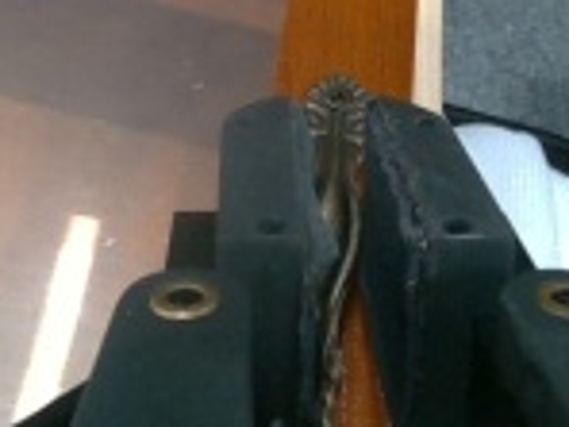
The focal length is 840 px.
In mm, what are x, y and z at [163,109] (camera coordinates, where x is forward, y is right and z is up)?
(173, -25, 22)

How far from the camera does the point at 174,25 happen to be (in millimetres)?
178

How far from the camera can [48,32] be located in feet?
0.572

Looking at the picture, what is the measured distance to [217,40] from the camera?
177 millimetres

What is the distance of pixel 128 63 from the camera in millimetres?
175

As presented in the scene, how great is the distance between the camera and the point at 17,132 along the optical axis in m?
0.169

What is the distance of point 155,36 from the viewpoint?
0.177 metres

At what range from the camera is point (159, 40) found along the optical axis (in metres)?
0.176

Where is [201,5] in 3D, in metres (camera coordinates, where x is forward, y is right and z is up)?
(0.180, -0.018, 0.046)

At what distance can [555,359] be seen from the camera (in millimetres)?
66

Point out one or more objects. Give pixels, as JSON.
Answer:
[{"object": "small brass latch", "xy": [332, 113]}]
